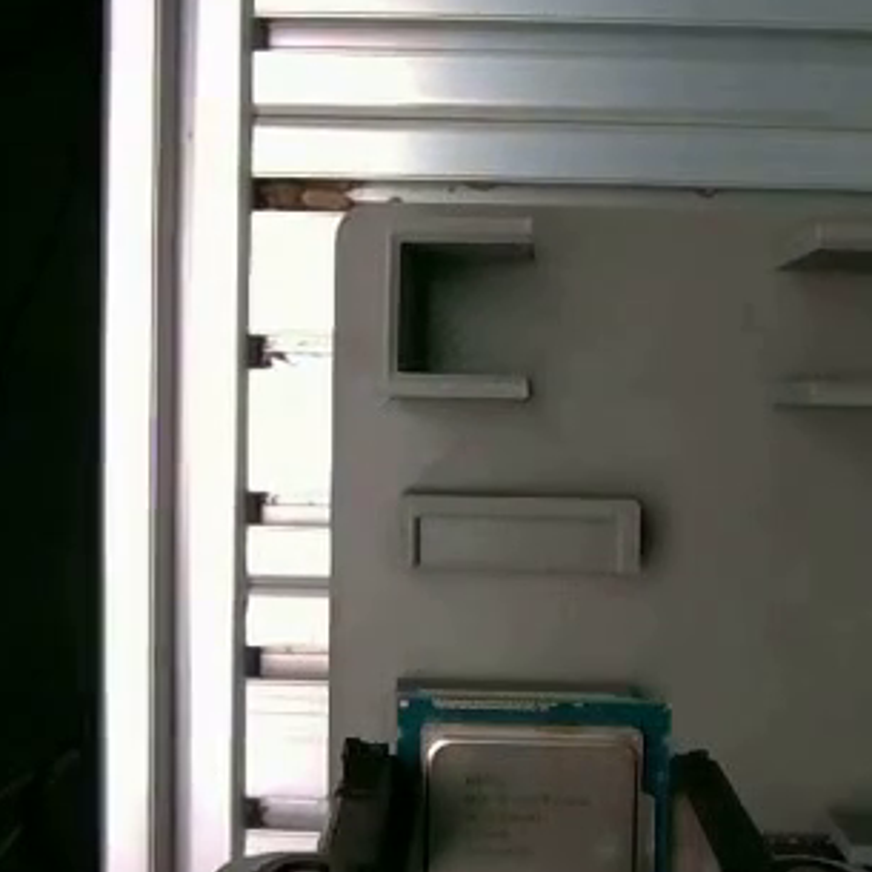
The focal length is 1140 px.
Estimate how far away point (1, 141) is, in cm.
110.5
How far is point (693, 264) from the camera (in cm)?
27.8
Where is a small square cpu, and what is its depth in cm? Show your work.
Position in the image: (536, 847)
Endpoints: (422, 823), (656, 828)
Apparent size = sqrt((656 - 422)^2 + (828 - 823)^2) = 234 px
Real size ≈ 3.2 cm
Distance from the camera = focal length * real size / apparent size = 1140 * 3.2 / 234 = 15.6 cm
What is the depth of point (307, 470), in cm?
28.9
